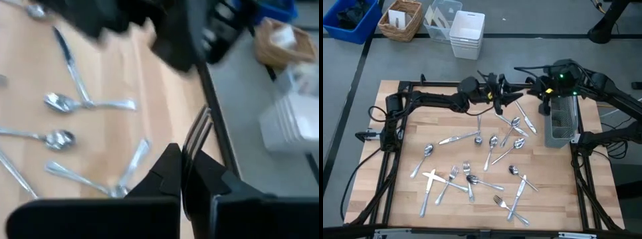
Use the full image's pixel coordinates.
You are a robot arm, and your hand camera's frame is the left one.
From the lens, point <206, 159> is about 8.6cm away.
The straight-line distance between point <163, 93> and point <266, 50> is 166.3cm.
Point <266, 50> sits 181.0cm from the camera.
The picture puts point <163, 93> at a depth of 50.4cm.
